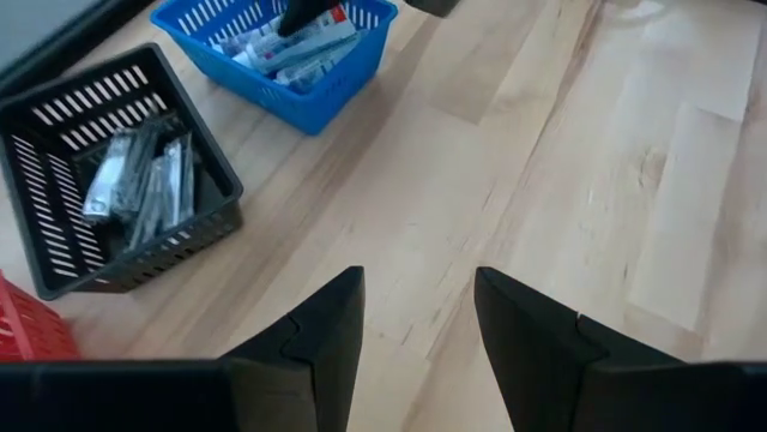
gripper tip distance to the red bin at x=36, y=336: 8 inches.
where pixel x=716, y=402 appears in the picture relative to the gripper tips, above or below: Below.
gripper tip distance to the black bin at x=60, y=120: 12 inches.
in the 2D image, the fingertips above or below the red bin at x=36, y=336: Above.
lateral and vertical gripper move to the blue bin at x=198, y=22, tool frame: It's 6 inches to the left and 4 inches up.
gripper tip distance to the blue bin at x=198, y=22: 12 inches.
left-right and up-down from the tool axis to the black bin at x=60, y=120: Left by 10 inches, up by 1 inch.
